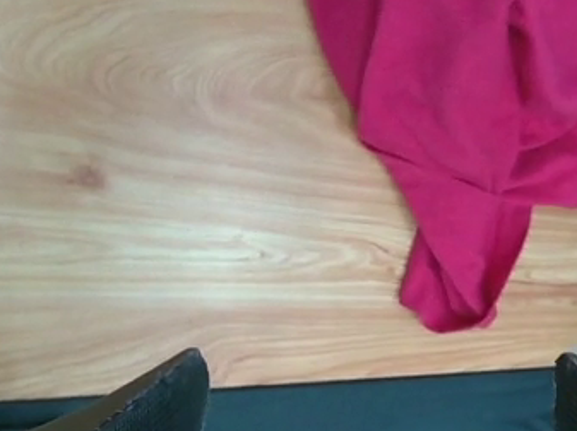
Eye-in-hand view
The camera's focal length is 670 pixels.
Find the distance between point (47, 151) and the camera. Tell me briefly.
The range from the camera to point (47, 151) is 332 mm.
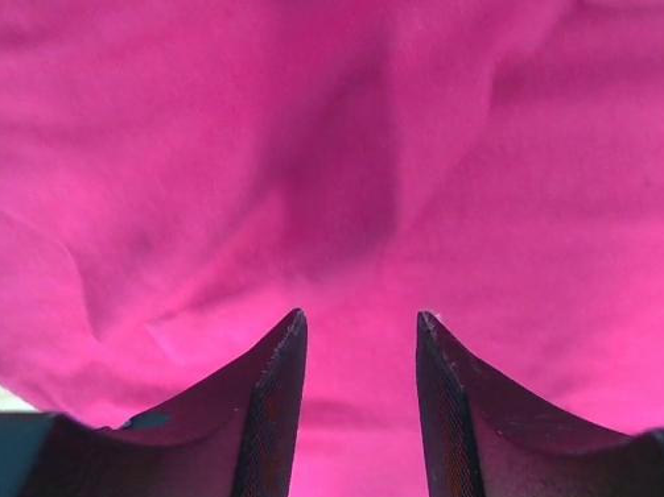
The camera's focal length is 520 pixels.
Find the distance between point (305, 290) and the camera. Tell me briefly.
The range from the camera to point (305, 290) is 188 mm.
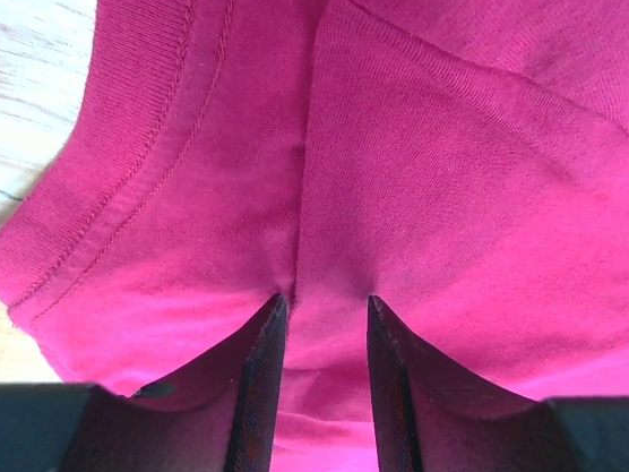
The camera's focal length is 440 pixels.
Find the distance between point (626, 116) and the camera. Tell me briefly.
The range from the camera to point (626, 116) is 112 mm.
